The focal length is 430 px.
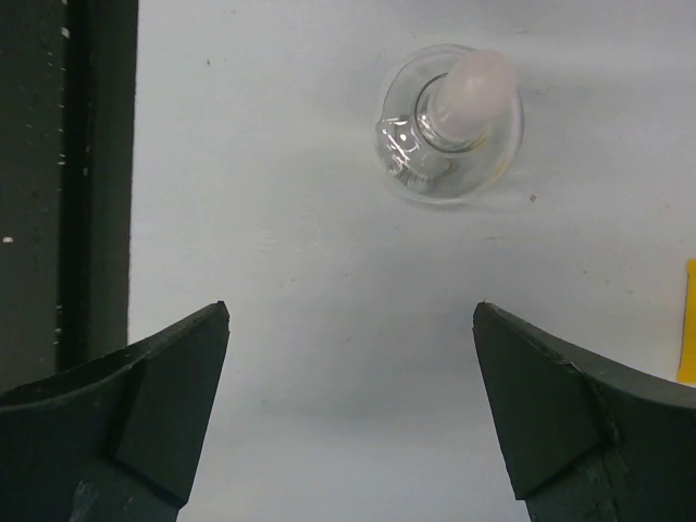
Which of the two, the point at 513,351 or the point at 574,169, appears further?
the point at 574,169

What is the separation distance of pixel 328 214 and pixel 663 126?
21.8cm

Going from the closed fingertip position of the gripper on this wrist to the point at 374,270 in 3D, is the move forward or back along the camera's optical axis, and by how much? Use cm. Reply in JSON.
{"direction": "forward", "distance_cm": 11.3}

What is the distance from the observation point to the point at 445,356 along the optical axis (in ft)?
0.865

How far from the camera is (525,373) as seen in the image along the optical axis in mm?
105

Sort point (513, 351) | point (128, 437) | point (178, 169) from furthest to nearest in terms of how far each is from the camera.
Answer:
1. point (178, 169)
2. point (513, 351)
3. point (128, 437)

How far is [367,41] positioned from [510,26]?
90 millimetres

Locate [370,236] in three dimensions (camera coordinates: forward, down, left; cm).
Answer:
(26.2, -1.7, -1.1)

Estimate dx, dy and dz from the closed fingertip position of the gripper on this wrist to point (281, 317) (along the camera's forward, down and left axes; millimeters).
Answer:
(112, 16, 43)

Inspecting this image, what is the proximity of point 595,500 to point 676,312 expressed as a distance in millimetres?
248

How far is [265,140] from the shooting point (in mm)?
260

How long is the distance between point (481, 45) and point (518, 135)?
0.198ft

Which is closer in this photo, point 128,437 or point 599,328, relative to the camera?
point 128,437

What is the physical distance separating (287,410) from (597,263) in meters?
0.214

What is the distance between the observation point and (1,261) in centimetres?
25.4

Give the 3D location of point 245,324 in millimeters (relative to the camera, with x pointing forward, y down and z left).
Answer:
(261, 37, 66)

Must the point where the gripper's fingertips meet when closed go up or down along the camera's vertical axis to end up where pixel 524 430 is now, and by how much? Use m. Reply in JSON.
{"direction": "down", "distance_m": 0.025}

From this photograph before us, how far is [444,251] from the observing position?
26.3 cm

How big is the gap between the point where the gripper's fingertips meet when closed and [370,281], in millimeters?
113

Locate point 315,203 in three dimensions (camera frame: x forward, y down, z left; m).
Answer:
(0.261, -0.037, 0.023)

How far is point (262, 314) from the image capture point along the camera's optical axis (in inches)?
10.28

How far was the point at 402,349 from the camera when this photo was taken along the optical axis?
26.3cm

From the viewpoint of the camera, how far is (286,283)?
261 mm

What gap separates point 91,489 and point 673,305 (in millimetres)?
315

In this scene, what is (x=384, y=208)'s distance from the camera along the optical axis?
0.859 ft

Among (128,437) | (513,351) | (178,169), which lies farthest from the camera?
(178,169)
